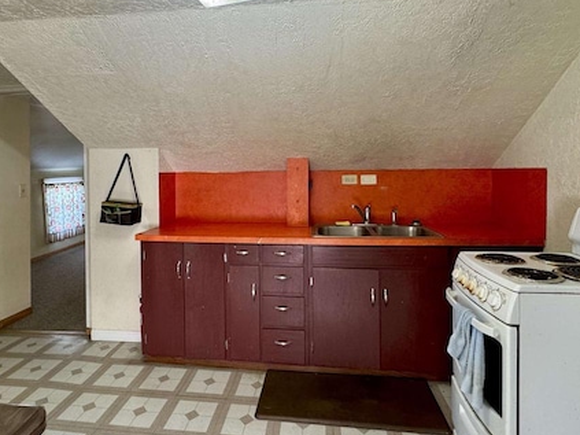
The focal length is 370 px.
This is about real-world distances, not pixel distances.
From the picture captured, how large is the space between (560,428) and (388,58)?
70.9 inches

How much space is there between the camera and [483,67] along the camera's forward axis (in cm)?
208

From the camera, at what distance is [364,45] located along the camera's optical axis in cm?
196

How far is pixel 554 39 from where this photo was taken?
74.7 inches

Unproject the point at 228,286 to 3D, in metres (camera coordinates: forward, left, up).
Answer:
(2.65, 0.45, -0.47)

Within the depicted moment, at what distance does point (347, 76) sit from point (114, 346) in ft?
8.97

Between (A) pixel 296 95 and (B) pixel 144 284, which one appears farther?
(B) pixel 144 284

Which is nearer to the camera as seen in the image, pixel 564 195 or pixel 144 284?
pixel 564 195

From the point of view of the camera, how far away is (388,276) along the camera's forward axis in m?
2.53

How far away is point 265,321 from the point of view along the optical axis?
105 inches

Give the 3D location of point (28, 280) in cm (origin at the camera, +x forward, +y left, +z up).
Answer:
(358, 260, -61)

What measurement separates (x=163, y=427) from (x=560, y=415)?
1838 millimetres

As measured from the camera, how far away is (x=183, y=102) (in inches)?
94.0

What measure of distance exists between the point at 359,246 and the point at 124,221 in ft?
5.91

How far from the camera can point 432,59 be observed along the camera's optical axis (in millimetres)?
2033

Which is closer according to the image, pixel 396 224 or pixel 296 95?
pixel 296 95

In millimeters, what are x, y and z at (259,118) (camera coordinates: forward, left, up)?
(2534, 220, 709)

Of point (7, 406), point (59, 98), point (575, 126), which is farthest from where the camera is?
point (59, 98)

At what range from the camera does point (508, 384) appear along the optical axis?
58.1 inches

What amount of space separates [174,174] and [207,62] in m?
1.46

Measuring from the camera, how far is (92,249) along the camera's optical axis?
3044 mm

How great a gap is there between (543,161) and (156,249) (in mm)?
2637

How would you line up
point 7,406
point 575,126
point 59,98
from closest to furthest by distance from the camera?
point 7,406 < point 575,126 < point 59,98
